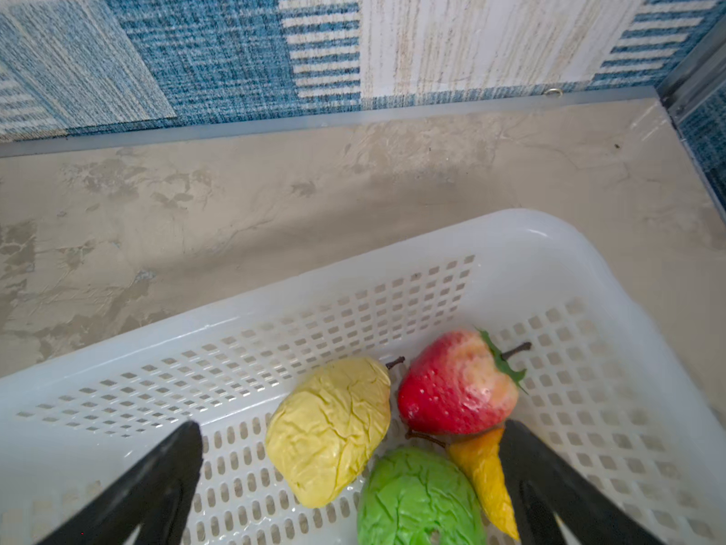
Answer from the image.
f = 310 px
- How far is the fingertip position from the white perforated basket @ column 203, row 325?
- 9.3 centimetres
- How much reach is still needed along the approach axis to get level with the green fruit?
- 2.8 centimetres
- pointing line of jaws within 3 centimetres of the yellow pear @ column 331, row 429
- No
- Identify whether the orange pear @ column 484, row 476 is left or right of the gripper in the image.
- Right
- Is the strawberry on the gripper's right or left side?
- Right
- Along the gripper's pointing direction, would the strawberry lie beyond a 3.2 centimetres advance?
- Yes
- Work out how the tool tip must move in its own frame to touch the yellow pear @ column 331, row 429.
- 1.0 centimetres to the left; 6.0 centimetres down; 5.0 centimetres forward
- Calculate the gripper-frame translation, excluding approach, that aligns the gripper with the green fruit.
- 3.6 centimetres to the right; 7.8 centimetres down
